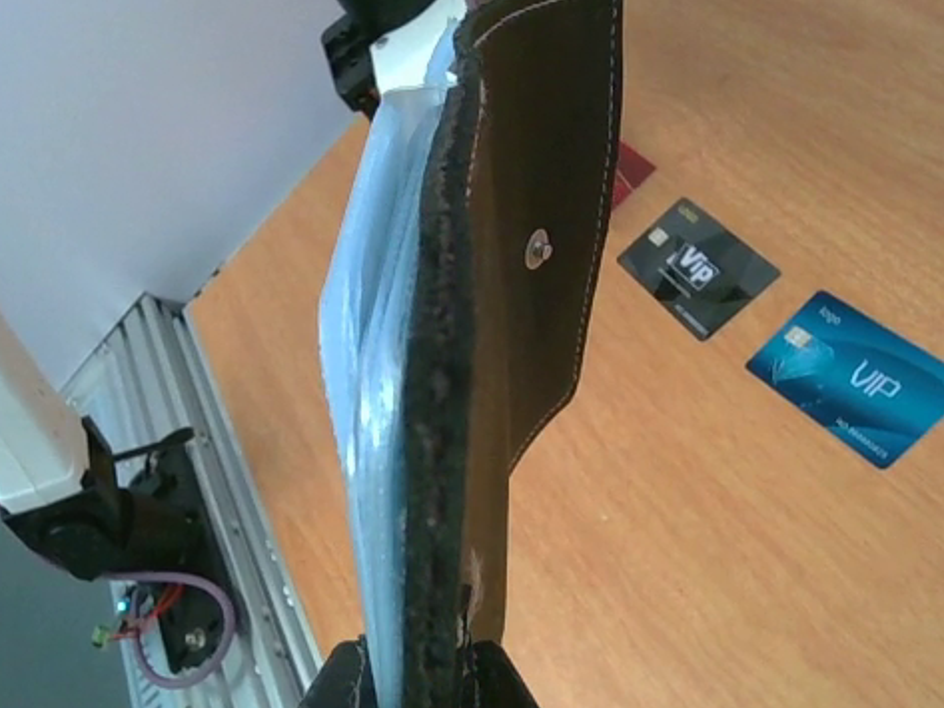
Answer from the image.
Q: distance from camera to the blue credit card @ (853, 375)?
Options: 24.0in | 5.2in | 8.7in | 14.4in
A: 14.4in
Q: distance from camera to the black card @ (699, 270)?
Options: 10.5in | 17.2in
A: 17.2in
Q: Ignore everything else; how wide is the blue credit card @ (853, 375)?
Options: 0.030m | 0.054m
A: 0.054m
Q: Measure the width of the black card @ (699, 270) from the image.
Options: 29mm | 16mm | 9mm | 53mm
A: 53mm
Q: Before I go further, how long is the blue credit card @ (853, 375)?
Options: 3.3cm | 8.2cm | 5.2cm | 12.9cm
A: 8.2cm
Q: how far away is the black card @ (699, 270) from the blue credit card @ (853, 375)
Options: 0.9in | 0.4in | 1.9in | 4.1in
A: 4.1in
